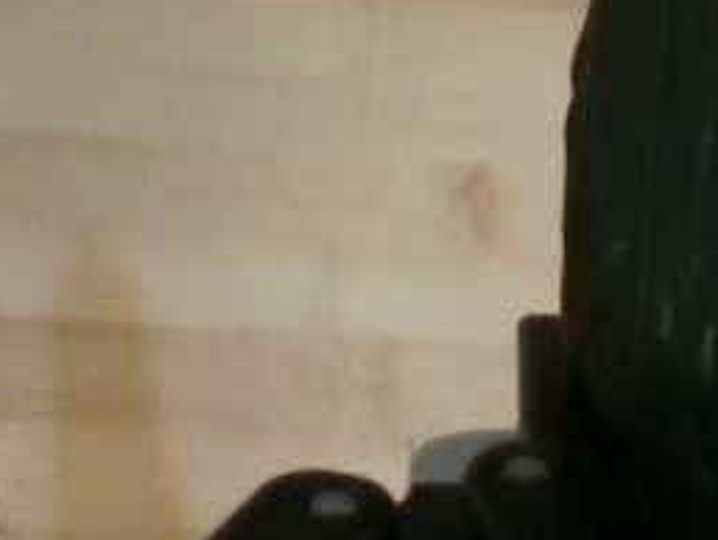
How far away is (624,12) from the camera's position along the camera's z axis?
0.514 ft

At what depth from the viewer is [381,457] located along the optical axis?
39.7 cm

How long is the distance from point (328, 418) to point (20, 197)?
90mm

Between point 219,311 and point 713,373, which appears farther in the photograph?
point 219,311

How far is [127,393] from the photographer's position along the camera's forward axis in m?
0.393

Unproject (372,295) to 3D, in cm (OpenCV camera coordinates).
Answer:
(0.3, 0.6, 41.2)

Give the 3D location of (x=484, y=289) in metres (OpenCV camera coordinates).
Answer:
(0.031, 0.005, 0.416)

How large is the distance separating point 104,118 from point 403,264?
8.2cm

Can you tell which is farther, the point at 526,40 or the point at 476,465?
the point at 526,40

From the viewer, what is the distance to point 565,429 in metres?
0.153

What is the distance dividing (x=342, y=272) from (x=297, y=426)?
4.0cm

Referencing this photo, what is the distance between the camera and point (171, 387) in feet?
1.296

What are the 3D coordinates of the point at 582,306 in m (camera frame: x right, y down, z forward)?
(0.021, 0.003, 0.156)

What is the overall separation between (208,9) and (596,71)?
28.5cm

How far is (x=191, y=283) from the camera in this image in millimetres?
405

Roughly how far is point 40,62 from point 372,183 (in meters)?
0.088

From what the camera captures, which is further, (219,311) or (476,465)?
(219,311)

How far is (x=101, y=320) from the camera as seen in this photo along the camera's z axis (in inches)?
15.66

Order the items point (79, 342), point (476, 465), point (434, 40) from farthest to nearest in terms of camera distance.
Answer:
point (434, 40)
point (79, 342)
point (476, 465)

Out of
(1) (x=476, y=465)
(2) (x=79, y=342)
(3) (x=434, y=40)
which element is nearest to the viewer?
(1) (x=476, y=465)

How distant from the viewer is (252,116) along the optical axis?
0.424 meters

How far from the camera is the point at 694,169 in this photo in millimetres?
150

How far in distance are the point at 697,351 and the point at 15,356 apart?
26.8 cm
